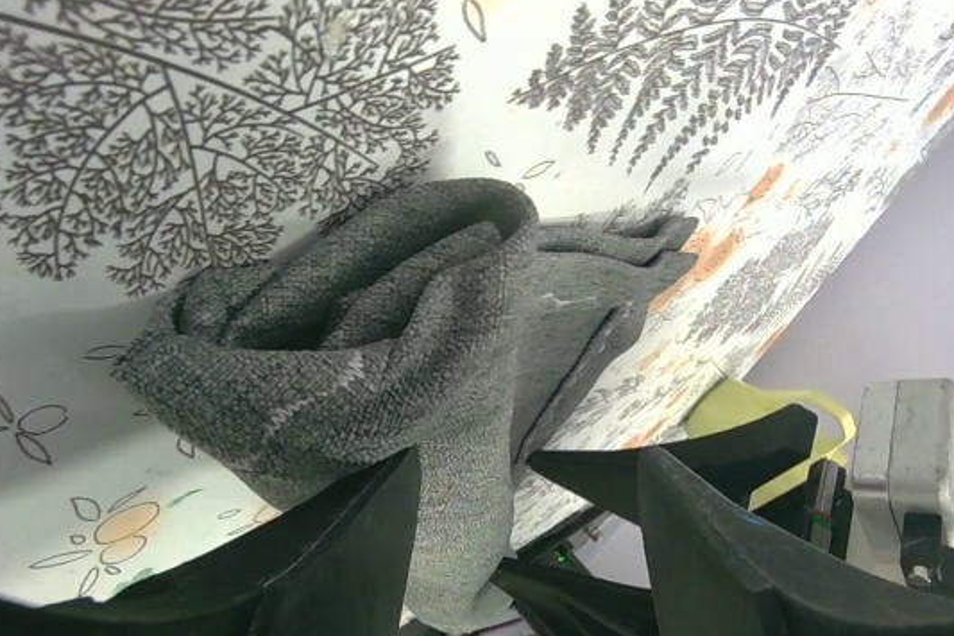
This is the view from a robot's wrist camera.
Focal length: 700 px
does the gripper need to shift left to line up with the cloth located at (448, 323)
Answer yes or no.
Yes.

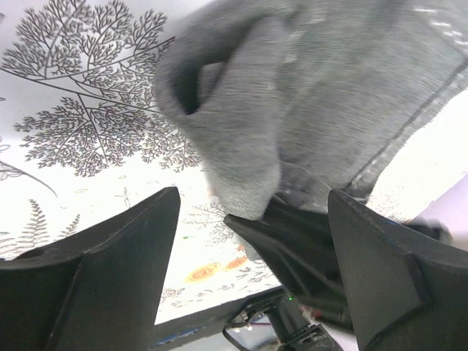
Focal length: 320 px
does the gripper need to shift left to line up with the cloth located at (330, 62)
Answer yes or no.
No.

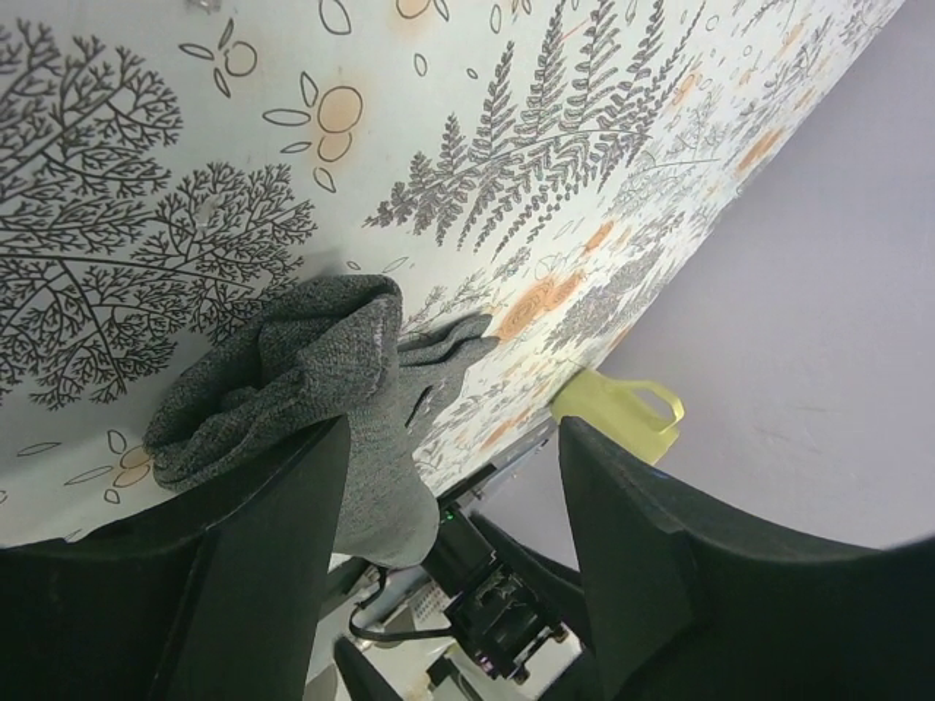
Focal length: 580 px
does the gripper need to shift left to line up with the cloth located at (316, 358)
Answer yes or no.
Yes.

